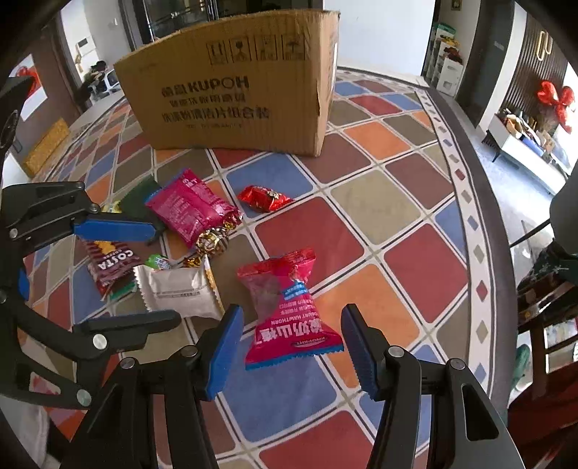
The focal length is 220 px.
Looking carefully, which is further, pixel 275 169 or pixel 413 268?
pixel 275 169

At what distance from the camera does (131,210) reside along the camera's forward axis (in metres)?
0.187

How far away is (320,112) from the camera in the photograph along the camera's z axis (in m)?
0.168

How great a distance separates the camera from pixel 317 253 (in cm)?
16.9

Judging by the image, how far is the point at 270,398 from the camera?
0.392ft

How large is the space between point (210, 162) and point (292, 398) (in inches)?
9.40

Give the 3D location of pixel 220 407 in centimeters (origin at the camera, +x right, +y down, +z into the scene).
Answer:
(-4.8, 10.7, 11.6)

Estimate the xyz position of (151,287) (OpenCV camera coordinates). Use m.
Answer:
(-0.094, 0.026, 0.126)

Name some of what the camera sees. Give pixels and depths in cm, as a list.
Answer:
- red hawthorn packet (289,307): 12.1 cm
- beige wrapped bar (177,289): 12.5 cm
- open cardboard box (235,83): 15.0 cm
- Costa packet (112,263): 14.8 cm
- pink packet (192,211): 16.9 cm
- small red candy (266,198): 17.7 cm

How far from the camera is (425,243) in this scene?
16.9 centimetres

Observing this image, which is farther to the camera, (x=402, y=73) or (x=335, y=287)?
(x=402, y=73)

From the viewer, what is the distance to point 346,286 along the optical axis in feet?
0.511

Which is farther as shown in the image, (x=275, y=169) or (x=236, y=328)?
(x=275, y=169)

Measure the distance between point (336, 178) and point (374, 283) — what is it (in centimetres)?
10.7

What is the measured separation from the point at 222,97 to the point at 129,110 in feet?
1.490

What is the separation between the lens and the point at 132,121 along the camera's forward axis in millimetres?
326

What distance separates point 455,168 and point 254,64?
0.256 m

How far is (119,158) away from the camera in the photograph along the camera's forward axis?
259mm
